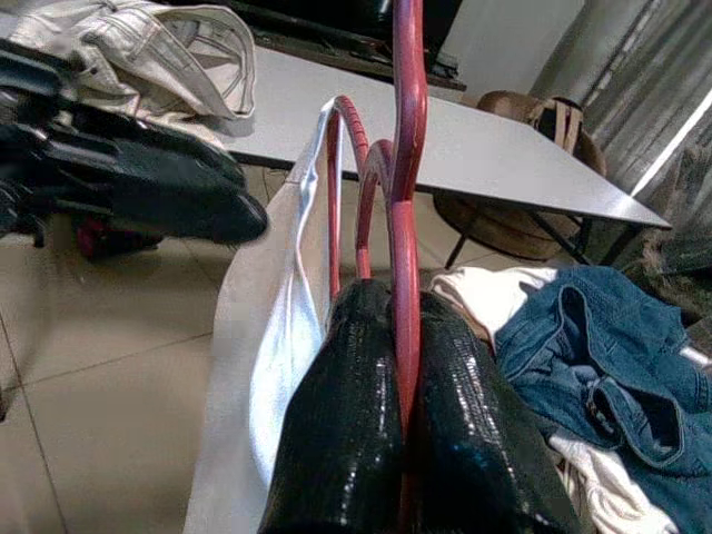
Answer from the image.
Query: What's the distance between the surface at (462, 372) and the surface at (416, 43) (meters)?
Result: 0.049 m
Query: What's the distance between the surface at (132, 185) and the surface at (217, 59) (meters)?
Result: 0.679 m
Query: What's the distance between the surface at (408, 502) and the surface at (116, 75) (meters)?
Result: 0.688 m
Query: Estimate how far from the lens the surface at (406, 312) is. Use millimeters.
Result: 70 mm
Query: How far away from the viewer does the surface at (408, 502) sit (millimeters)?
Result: 64 mm
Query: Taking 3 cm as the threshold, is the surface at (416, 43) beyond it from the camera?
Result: yes
